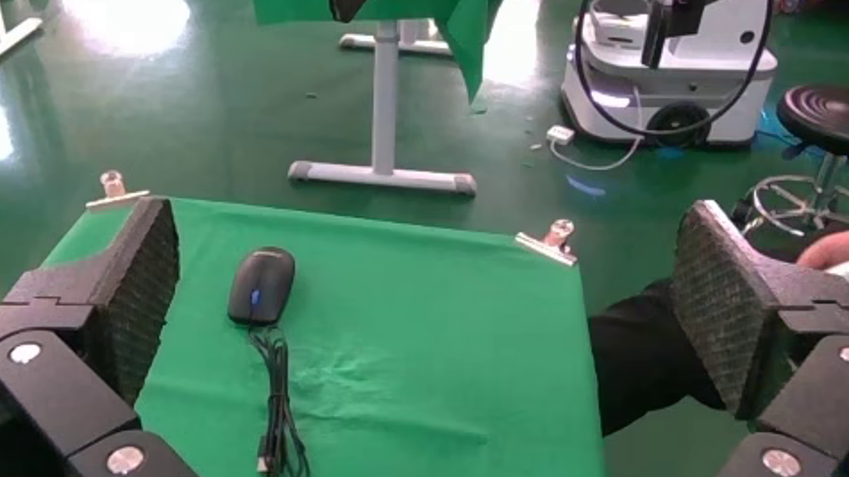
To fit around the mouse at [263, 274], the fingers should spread 2.3 inches.
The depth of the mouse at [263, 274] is 31.3 inches.
